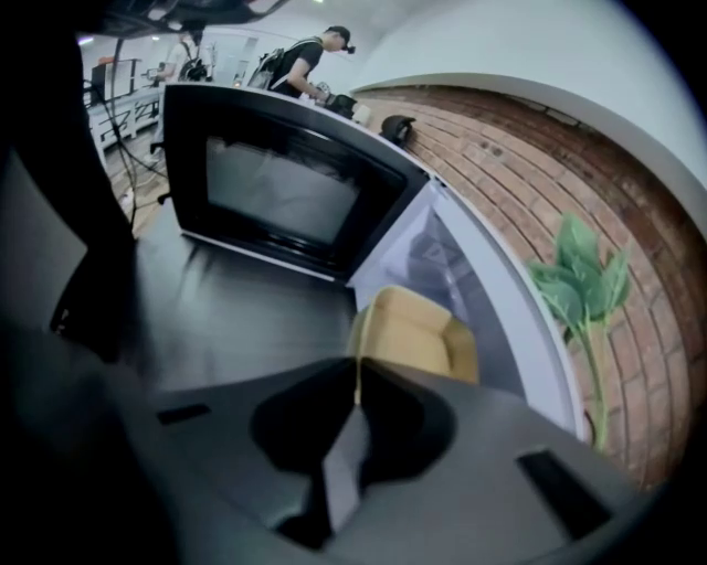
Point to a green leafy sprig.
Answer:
(578, 276)

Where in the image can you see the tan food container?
(414, 331)

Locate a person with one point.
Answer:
(302, 62)

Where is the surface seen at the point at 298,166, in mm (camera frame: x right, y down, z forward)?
(-67, -133, 168)

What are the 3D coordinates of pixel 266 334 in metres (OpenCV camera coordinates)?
(-0.130, 0.081, 0.219)

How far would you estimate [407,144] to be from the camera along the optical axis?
0.805 metres

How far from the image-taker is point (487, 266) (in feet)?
0.375

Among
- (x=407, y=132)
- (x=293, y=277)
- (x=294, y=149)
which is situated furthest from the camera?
(x=407, y=132)

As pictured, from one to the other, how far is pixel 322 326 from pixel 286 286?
0.091 m

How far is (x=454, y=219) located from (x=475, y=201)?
457 mm

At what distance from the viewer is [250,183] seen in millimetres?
184

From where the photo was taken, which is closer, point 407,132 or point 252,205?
point 252,205

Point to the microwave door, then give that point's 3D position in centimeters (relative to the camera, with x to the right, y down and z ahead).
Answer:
[285,181], at (-9.0, -12.5, 18.6)

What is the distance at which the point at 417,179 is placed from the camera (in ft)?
0.553

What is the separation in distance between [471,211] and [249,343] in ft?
1.012

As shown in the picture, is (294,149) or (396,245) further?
(396,245)

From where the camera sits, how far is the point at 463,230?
139 millimetres

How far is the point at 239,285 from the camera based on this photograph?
9.28 inches

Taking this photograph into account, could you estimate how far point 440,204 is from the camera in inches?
6.63

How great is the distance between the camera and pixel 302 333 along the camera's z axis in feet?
0.800

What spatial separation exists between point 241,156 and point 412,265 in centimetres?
33.1
